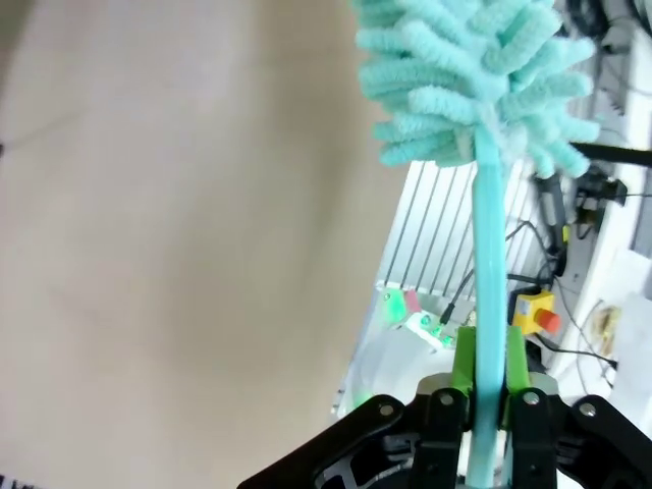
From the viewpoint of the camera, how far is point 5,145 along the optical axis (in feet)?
0.734

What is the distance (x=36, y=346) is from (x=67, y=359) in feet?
0.121

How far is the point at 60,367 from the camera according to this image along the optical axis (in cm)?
29.5

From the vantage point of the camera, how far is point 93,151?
11.31 inches

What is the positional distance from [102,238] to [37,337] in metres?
0.119

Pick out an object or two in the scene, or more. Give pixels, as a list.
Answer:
- handle (490, 265)

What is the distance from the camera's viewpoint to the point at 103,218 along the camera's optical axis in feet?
1.015

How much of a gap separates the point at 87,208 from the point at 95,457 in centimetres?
28.5

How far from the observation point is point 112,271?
0.326m

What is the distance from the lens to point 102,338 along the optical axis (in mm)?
326

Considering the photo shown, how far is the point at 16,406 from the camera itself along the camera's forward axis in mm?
258

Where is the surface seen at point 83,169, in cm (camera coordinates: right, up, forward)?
(-21.4, 7.6, 28.4)

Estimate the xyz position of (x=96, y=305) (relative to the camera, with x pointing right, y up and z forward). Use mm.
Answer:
(-218, -52, 317)

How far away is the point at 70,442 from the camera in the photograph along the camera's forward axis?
30.4 cm
